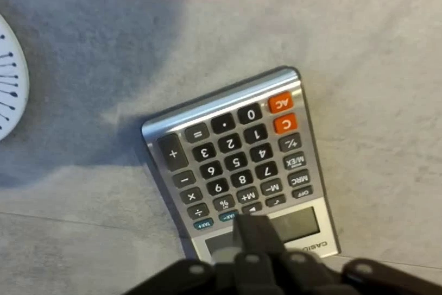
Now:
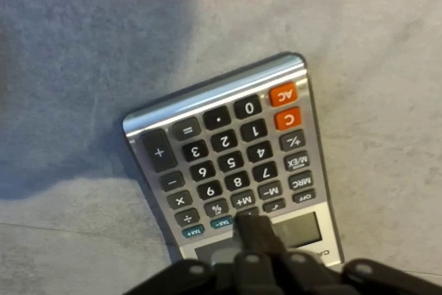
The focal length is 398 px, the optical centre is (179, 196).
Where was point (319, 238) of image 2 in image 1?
[317, 230]
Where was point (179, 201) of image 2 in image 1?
[191, 196]
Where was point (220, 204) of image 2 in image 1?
[227, 199]
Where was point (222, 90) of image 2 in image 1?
[228, 100]
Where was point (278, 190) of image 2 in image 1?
[278, 187]
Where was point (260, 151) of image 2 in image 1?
[262, 152]
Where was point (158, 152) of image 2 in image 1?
[172, 153]
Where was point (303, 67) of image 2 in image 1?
[297, 79]
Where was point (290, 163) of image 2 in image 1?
[288, 162]
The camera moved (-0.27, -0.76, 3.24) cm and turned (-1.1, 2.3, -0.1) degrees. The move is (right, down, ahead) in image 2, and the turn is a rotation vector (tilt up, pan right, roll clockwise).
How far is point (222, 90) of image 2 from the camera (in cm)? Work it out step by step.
Same point in image 1: (228, 100)
Lens distortion: small
With the camera's turn undone = (228, 100) rotated by (1.1, -2.3, 0.1) degrees = (212, 92)
Disparity in x = 212 - 222 = -10 px
Pixels from centre = 212 - 179 = 33 px
Depth = (focal length * move right - pixels from centre * move ahead) / disparity = (398 * (-0.27) - 33 * 3.24) / (-10) = (-107.46 - 106.92) / (-10) = -214.38 / (-10) = 21.4 cm
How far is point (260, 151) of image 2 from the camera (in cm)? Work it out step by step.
Same point in image 1: (262, 152)
Lens distortion: small
With the camera's turn undone = (262, 152) rotated by (1.1, -2.3, 0.1) degrees = (246, 145)
Disparity in x = 246 - 260 = -14 px
Pixels from centre = 246 - 179 = 67 px
Depth = (focal length * move right - pixels from centre * move ahead) / disparity = (398 * (-0.27) - 67 * 3.24) / (-14) = (-107.46 - 217.08) / (-14) = -324.54 / (-14) = 23.2 cm
